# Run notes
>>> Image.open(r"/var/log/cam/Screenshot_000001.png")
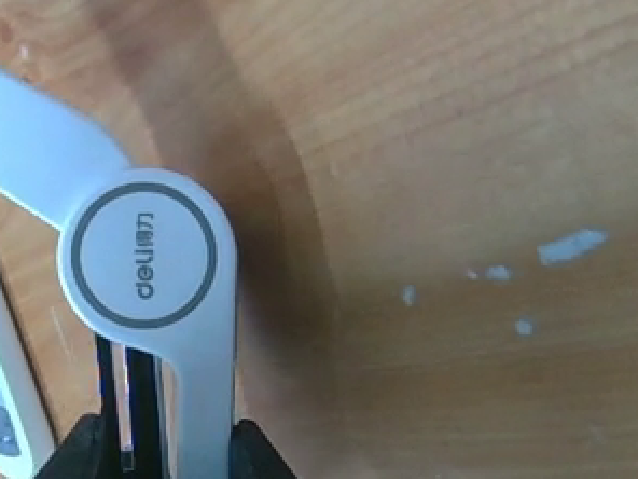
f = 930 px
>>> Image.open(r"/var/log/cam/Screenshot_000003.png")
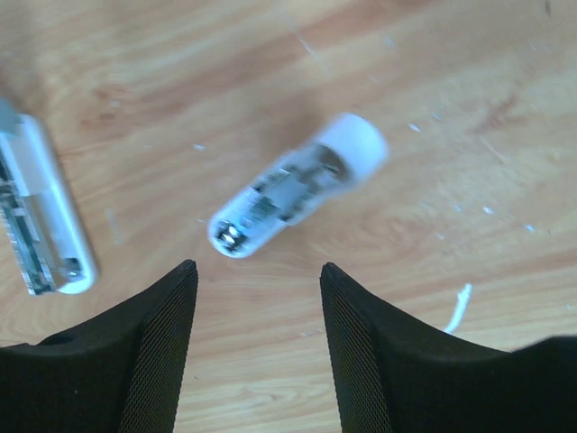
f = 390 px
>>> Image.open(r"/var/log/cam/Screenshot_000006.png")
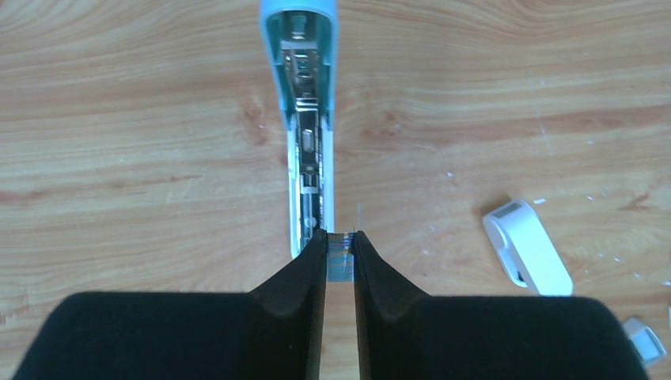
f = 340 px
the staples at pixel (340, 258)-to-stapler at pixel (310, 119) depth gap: 1.7 inches.
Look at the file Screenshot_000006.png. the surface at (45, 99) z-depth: 8.7 inches.
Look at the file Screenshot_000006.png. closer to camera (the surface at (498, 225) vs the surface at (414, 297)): The surface at (414, 297).
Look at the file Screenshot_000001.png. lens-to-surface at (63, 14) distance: 6.7 inches.
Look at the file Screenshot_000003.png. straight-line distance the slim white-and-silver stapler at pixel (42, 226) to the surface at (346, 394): 7.1 inches.
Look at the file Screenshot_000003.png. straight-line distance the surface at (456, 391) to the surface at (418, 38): 6.6 inches.
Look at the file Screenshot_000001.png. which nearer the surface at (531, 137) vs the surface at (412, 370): The surface at (531, 137).
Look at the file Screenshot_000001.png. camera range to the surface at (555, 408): 4.9 inches.
